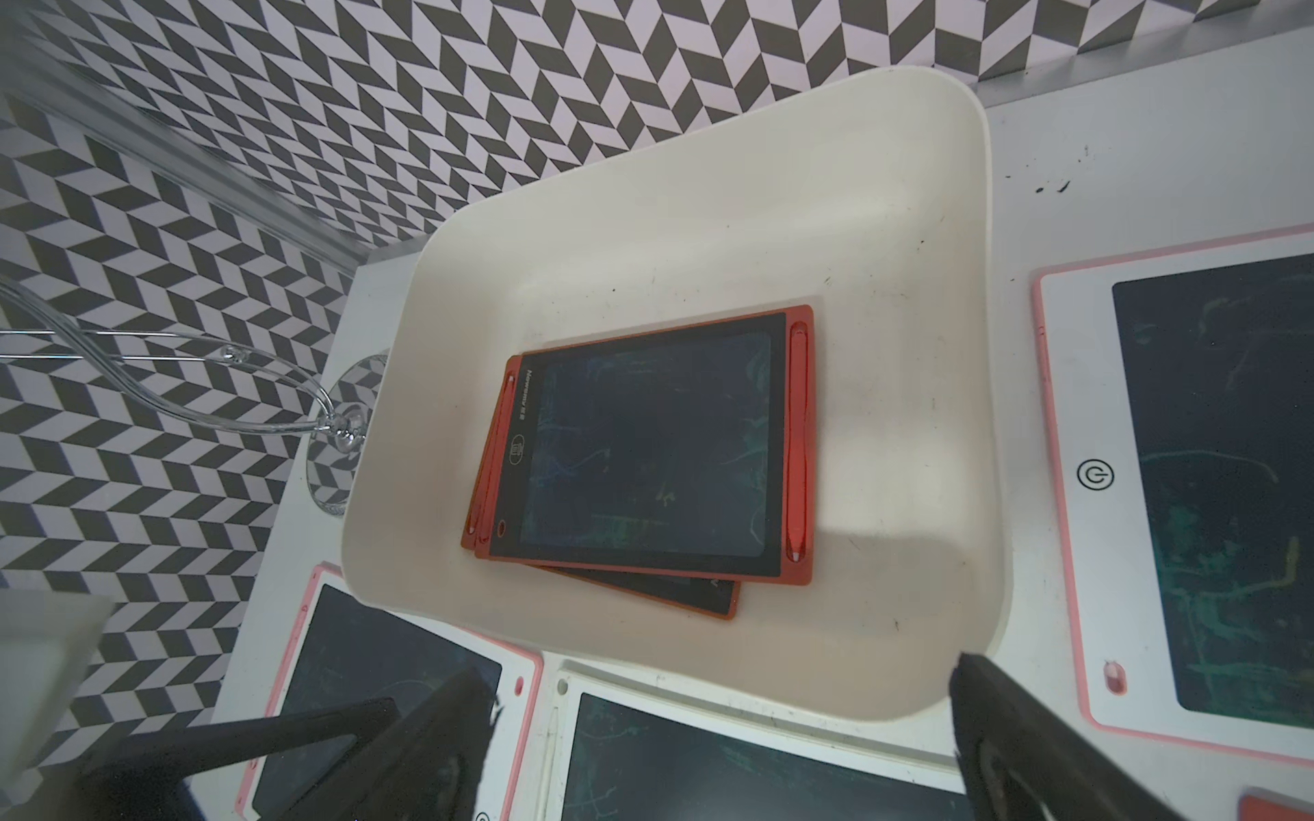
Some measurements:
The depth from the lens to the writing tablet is 292 mm.
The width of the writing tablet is 147 mm.
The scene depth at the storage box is 281 mm.
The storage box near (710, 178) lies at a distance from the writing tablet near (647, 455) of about 164 mm.
